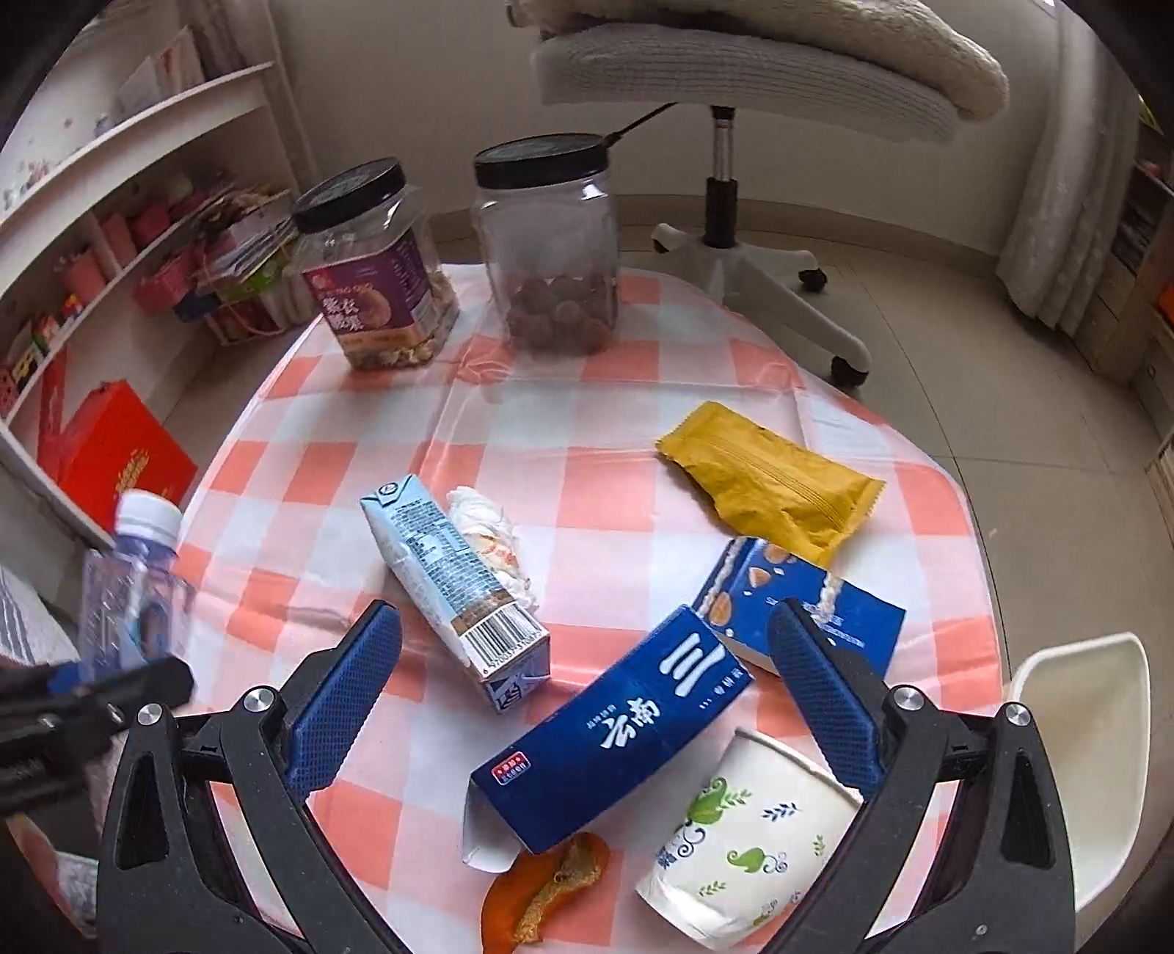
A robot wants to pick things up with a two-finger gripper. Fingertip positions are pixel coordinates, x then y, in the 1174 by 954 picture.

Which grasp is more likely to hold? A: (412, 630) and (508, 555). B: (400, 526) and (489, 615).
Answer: A

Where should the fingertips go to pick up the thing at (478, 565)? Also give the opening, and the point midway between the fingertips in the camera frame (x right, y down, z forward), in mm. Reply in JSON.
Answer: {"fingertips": [[409, 623], [503, 551]], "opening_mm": 59, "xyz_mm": [-64, 52, 209]}

